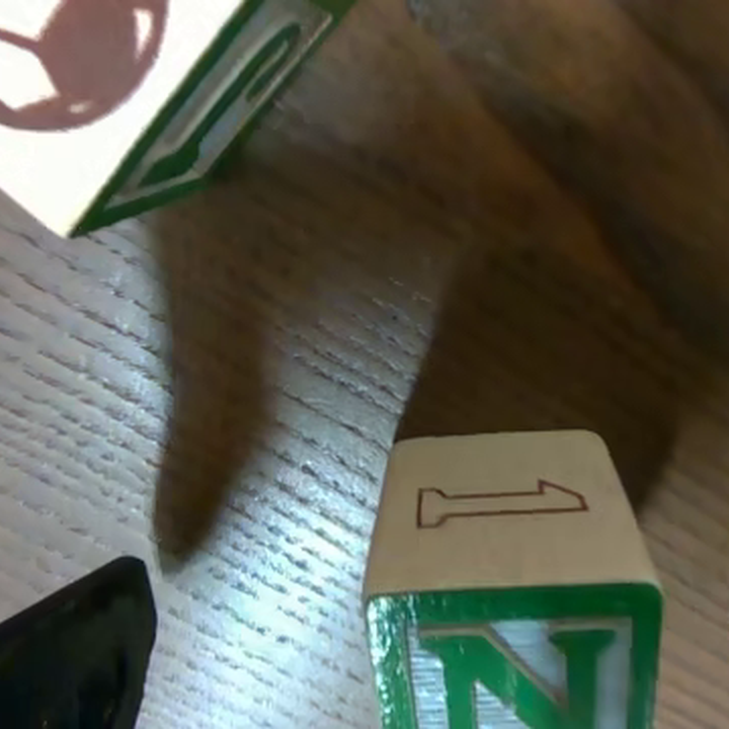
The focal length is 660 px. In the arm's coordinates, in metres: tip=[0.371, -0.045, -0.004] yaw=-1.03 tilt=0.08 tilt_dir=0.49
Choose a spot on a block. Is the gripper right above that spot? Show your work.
Block: at (513, 604)
Where the gripper would land: (434, 571)
Error right in the image: about 0.008 m
Error up in the image: about 0.021 m (as if seen from straight overhead; perspective puts the point's pixel below the landing spot)
Image right, in the arm's axes = (cos(yaw), sin(yaw)) = (cos(-1.03), sin(-1.03)) = (0.515, -0.857)
Image up, in the arm's axes = (-sin(yaw), cos(yaw)) = (0.857, 0.515)
Move = error right * image right + error up * image up = 0.008 * (0.515, -0.857) + 0.021 * (0.857, 0.515) = (0.022, 0.004) m
New position = tip + move = (0.371, -0.045) + (0.022, 0.004) = (0.393, -0.041) m
Length of the move = sqrt(0.022^2 + 0.004^2) = 0.022 m
Lined up (within 0.02 m)? 0.022 >= 0.02, so no
